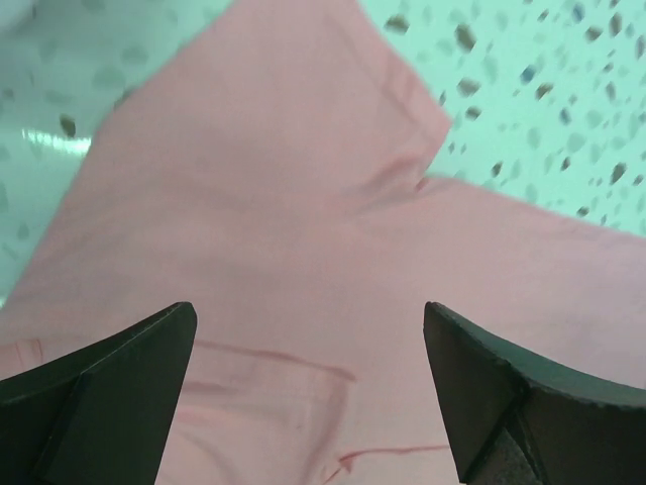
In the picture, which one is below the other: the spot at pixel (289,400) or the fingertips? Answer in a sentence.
The spot at pixel (289,400) appears below the fingertips in the picture.
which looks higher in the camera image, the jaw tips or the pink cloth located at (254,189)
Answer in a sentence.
The pink cloth located at (254,189) is higher in the camera image.
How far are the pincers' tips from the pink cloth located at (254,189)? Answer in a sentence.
The pink cloth located at (254,189) is located 5.5in from the end effector's fingertips.
